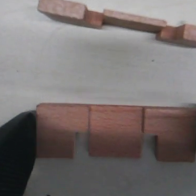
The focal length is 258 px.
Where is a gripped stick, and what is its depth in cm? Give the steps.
Position in the image: (116, 131)
Edge pixels: (37, 129), (195, 135)
Apparent size = √((195 - 37)² + (135 - 129)²) = 158 px
Real size ≈ 7.2 cm
Depth = focal length · real size / apparent size = 258 · 7.2 / 158 = 11.8 cm
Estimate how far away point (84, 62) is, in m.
0.125
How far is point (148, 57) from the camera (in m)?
0.125
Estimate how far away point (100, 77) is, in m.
0.125
